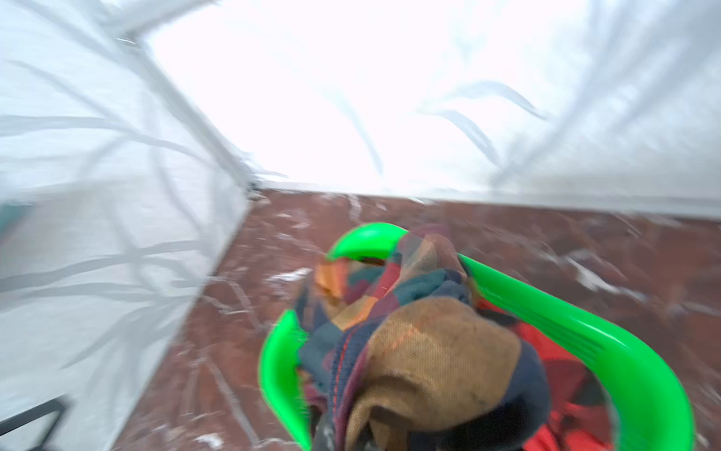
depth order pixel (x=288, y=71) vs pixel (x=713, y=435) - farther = pixel (x=288, y=71)
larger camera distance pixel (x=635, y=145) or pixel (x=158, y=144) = pixel (x=158, y=144)
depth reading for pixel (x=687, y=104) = 36.6 centimeters
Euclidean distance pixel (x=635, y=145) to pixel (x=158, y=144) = 79.5 centimeters
